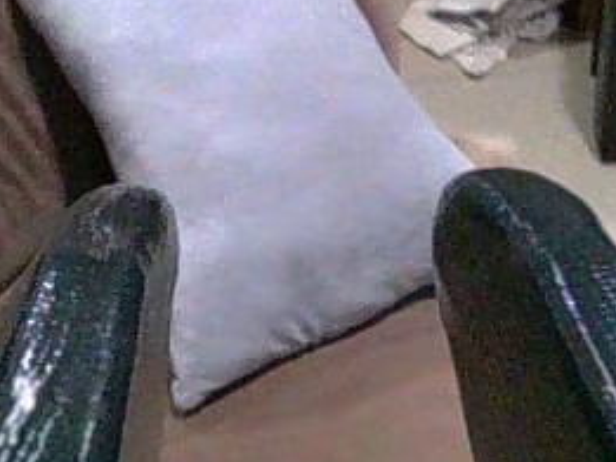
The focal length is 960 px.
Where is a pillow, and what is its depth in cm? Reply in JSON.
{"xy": [201, 20], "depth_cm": 70.8}
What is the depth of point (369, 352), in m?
0.672
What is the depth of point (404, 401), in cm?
63.0
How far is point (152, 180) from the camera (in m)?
0.671
